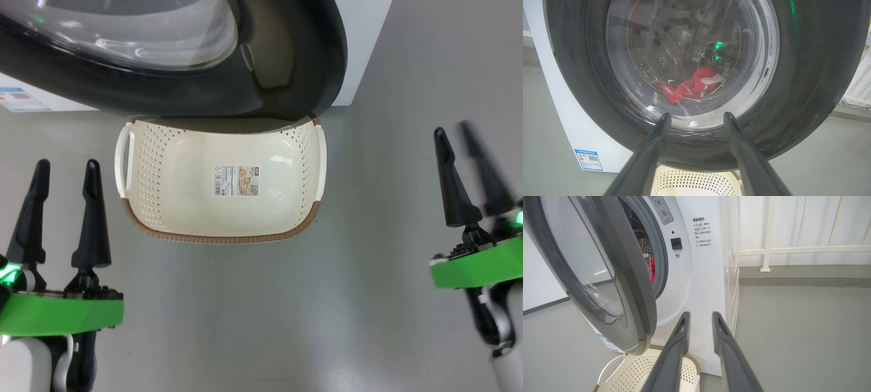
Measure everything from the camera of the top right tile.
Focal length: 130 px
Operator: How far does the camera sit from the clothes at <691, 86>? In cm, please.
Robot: 38 cm
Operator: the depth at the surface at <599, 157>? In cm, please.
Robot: 40 cm
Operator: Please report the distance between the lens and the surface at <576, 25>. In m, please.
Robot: 0.21 m
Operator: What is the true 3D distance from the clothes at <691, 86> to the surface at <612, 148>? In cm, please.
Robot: 30 cm
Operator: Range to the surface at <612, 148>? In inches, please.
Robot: 15 in
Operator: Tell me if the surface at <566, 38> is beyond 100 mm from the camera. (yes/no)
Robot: Yes
